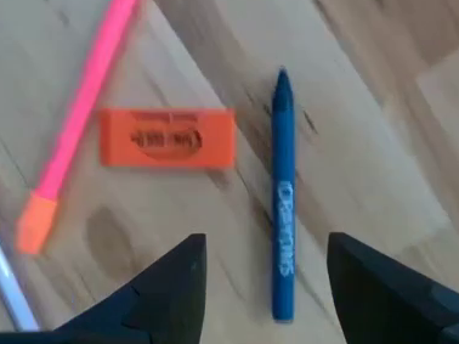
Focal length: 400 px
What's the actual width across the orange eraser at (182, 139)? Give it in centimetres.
2.0 cm
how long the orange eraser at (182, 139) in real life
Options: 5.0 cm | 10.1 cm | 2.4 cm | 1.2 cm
5.0 cm
